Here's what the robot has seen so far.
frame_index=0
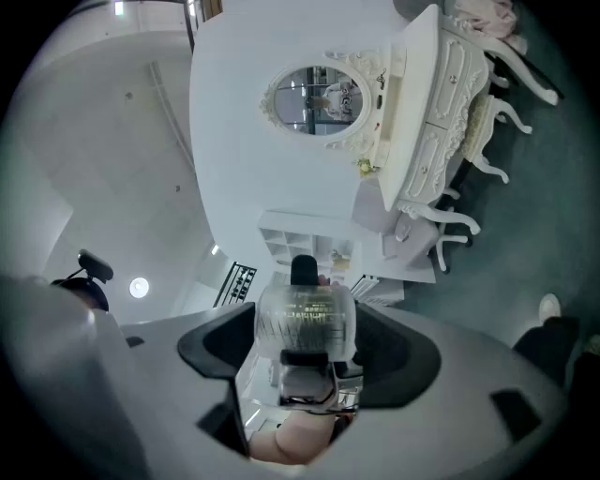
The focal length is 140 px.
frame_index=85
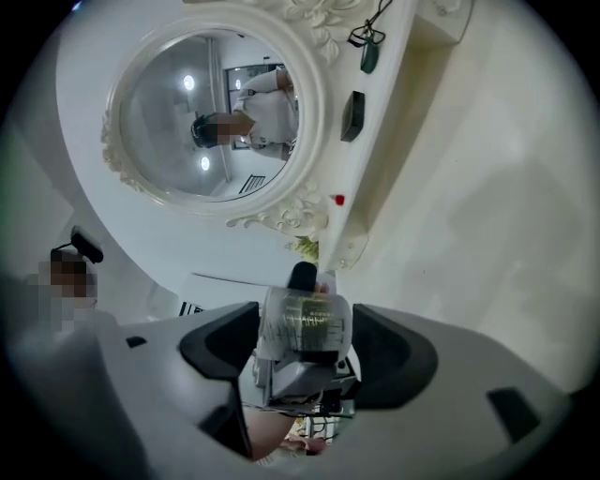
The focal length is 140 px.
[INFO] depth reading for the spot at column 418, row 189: 7.1 inches
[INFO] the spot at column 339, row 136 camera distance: 9.7 inches
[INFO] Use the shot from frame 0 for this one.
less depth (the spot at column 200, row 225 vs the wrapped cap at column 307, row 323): The wrapped cap at column 307, row 323
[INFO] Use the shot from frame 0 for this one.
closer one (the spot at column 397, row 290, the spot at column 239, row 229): The spot at column 397, row 290
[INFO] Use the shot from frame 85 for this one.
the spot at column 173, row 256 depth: 30.0 inches
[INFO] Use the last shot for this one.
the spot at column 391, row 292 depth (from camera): 9.0 inches
